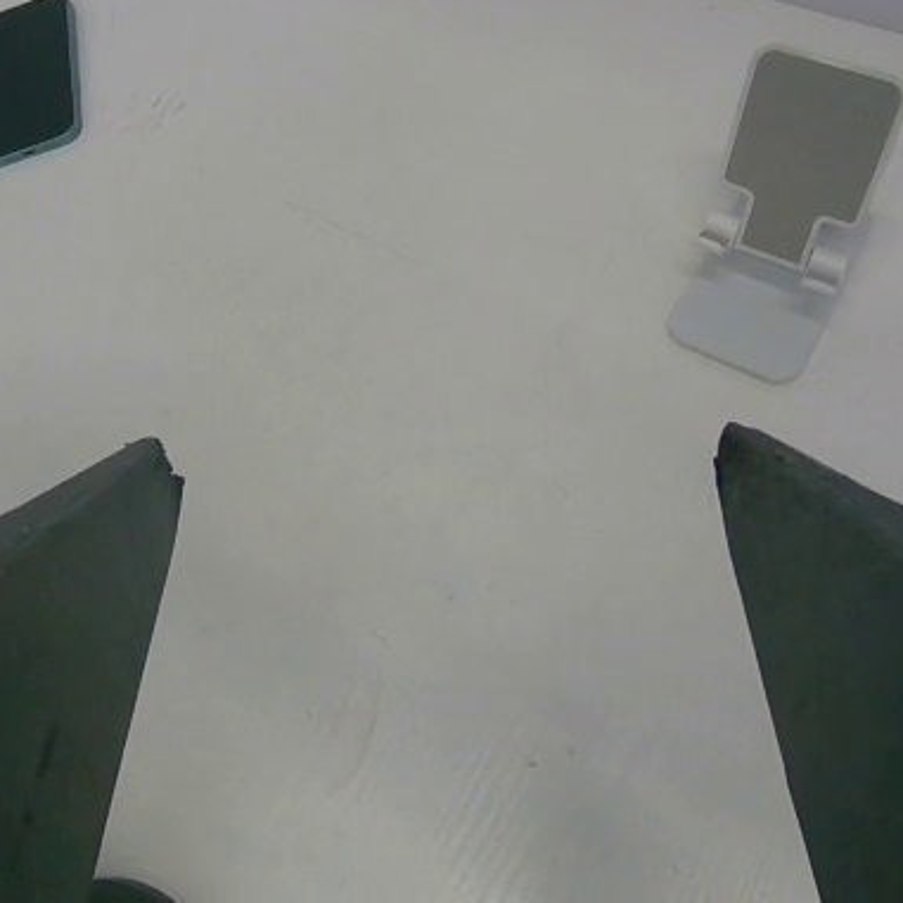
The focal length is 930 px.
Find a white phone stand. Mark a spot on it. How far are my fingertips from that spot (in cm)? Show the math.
Where the fingertips would meet: pixel (446, 456), depth ≈ 14.9 cm
White phone stand: pixel (814, 133), depth ≈ 38.7 cm
Ahead = object depth - fingertip depth = 38.7 - 14.9 = 23.8 cm
Right of the fingertips ≈ 15.2 cm
Down from the fingertips ≈ -10.7 cm
Straight-line distance = √(ahead² + right² + down²) = √(23.8² + 15.2² + (-10.7)²) = 30.2 cm
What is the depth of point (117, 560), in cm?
12.3
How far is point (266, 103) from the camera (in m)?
0.588
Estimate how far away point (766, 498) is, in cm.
12.7
